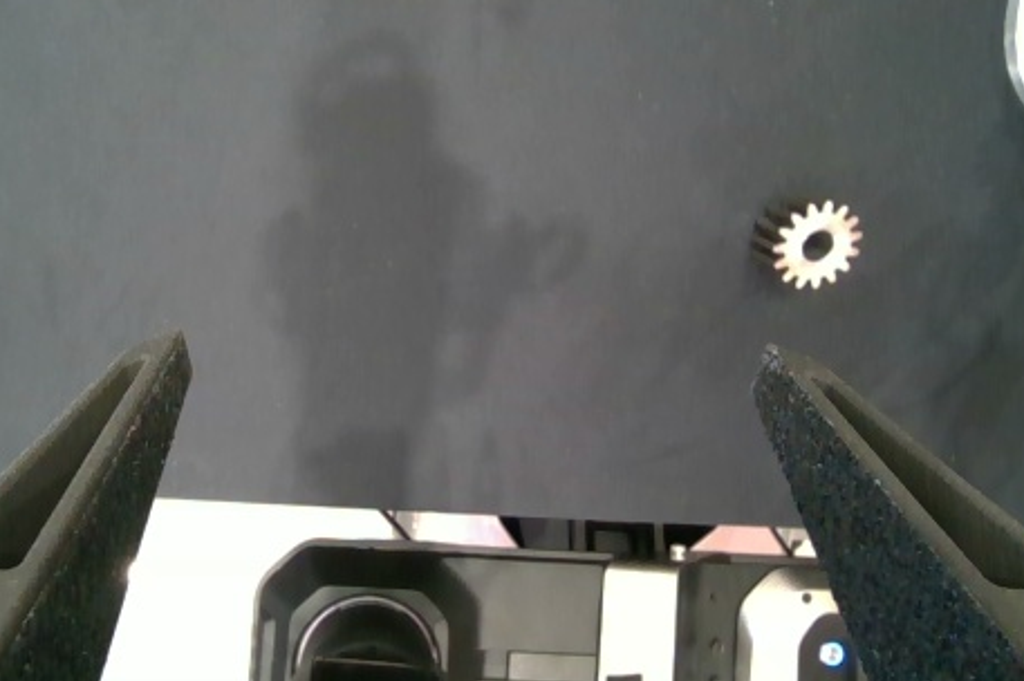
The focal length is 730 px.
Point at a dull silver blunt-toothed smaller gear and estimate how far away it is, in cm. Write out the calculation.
Pixel: (807, 236)
Edge pixels: (804, 207), (812, 287)
Span in pixels = sqrt((812 - 804)^2 + (287 - 207)^2) = 80 px
Physical span ≈ 3.9 cm
Depth = focal length * physical span / span in pixels = 730 * 3.9 / 80 = 35.6 cm
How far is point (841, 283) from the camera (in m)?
0.377
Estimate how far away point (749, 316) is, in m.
0.383
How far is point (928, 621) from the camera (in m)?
0.082
